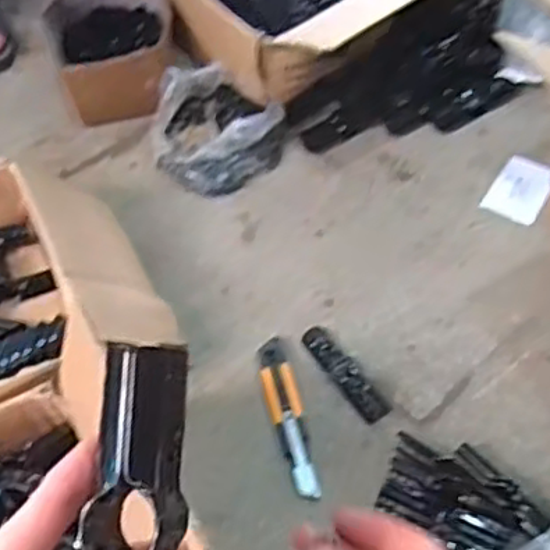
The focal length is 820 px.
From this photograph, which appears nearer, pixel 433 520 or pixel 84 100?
pixel 433 520

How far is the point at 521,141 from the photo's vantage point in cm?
106.7

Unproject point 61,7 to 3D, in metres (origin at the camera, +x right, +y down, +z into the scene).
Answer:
(-0.304, -0.384, 1.228)

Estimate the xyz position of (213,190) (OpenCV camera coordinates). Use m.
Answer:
(-0.076, -0.107, 1.057)

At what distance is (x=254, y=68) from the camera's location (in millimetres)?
1112

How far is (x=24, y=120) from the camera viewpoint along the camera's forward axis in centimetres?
121.6

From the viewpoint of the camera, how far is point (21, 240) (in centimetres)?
99.2

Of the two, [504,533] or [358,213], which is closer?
[504,533]

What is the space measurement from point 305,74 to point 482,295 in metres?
0.388

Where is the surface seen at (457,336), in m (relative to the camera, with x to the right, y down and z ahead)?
(0.207, 0.069, 0.918)

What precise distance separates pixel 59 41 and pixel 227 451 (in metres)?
0.664

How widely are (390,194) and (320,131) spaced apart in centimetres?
13.2

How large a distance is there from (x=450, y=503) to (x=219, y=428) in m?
0.251

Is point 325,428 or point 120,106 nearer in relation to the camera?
point 325,428

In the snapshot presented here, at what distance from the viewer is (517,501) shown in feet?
2.530

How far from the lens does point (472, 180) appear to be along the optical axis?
104.6 centimetres

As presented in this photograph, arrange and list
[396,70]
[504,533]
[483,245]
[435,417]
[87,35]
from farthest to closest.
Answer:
[87,35] → [396,70] → [483,245] → [435,417] → [504,533]

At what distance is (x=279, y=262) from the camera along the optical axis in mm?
994

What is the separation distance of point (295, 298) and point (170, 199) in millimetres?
234

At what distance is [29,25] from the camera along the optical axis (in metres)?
1.305

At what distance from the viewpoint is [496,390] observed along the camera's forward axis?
86.4cm

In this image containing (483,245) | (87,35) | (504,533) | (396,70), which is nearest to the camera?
(504,533)

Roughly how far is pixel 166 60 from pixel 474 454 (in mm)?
662
